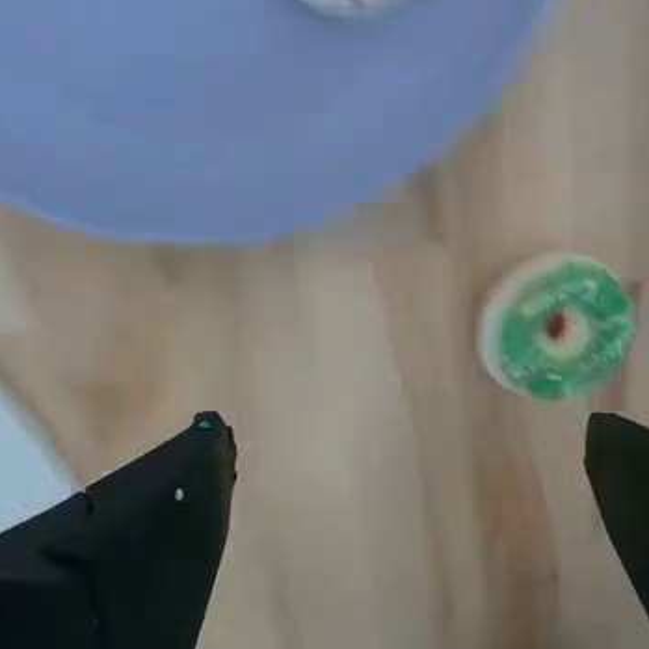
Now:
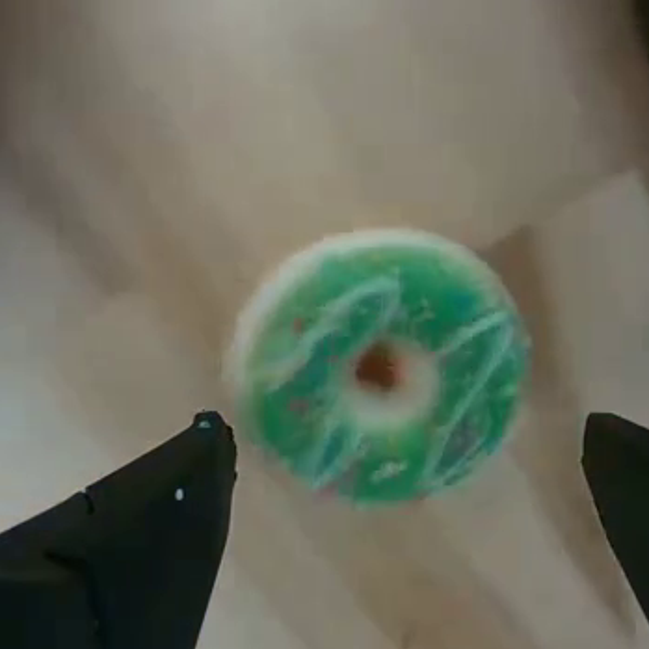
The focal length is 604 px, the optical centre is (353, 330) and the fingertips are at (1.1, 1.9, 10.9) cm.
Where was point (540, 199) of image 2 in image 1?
out of view
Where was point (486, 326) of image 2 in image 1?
[623, 318]
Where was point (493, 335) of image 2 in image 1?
[625, 324]
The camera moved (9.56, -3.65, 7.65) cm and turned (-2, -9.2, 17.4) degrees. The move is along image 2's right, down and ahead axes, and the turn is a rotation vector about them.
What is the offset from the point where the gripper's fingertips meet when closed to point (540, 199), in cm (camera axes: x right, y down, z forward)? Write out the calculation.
In image 1: out of view, so can't triangulate
Estimated depth ≈ 11.4 cm
Right of the camera = (x - centre x) * depth / focal length = (540 - 353) * 11.4 / 604 = 3.5 cm
Down from the camera = (y - centre y) * depth / focal length = (199 - 330) * 11.4 / 604 = -2.5 cm
Offset = (right, down, depth) - fingertips = (3.5, -2.5, 11.4) - (1.1, 1.9, 10.9) = (2.4, -4.4, 0.5) cm
Between the fingers? no
